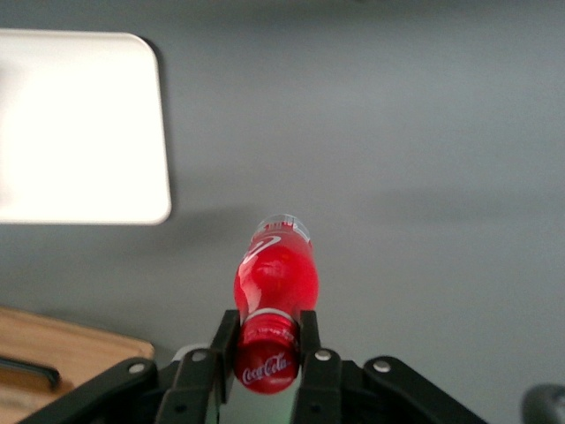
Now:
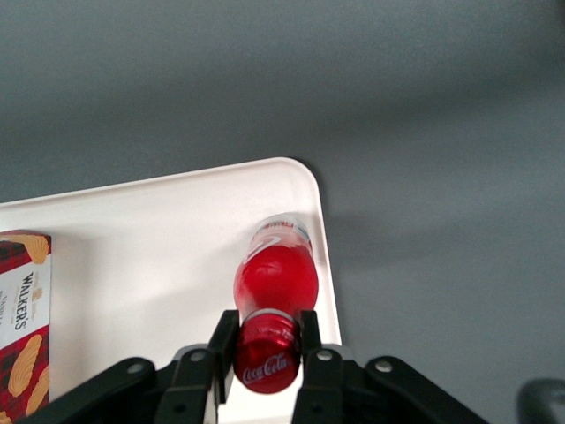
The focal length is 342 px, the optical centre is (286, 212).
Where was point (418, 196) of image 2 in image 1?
[232, 87]
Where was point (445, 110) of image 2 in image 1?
[257, 29]
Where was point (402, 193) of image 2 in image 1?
[222, 83]
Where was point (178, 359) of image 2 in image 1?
on the gripper
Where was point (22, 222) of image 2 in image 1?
out of view
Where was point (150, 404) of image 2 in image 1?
on the gripper
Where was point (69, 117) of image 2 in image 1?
out of view
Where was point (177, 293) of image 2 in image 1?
[60, 125]
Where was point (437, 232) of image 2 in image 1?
[243, 115]
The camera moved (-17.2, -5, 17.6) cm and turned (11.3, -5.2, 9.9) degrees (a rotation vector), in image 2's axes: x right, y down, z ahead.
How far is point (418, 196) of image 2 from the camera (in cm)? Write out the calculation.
Same point in image 1: (232, 87)
Lens distortion: small
With the camera's turn undone = (232, 87) rotated by (-11.3, 5.2, -9.9) degrees = (251, 168)
Shift in x = 251 - 418 = -167 px
Pixels from centre = 251 - 286 = -35 px
Depth = (focal length × move right - pixels from centre × move ahead) / shift = (342 × (-17.2) - (-35) × 17.6) / (-167) = (-5882.4 - (-616)) / (-167) = -5266.4 / (-167) = 31.5 cm
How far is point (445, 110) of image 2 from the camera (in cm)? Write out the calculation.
Same point in image 1: (257, 29)
Lens distortion: small
With the camera's turn undone = (257, 29) rotated by (-11.3, 5.2, -9.9) degrees = (266, 113)
Shift in x = 266 - 445 = -179 px
Pixels from centre = 266 - 286 = -20 px
Depth = (focal length × move right - pixels from centre × move ahead) / shift = (342 × (-17.2) - (-20) × 17.6) / (-179) = (-5882.4 - (-352)) / (-179) = -5530.4 / (-179) = 30.9 cm
